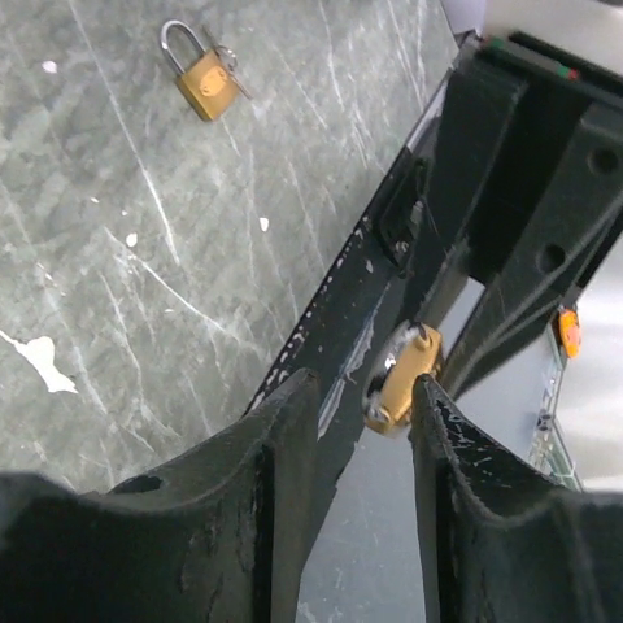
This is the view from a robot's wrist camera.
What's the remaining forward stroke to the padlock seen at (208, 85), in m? 0.256 metres
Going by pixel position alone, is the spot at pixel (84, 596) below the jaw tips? yes
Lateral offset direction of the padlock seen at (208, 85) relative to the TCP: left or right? left
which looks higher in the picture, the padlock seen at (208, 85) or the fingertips the padlock seen at (208, 85)
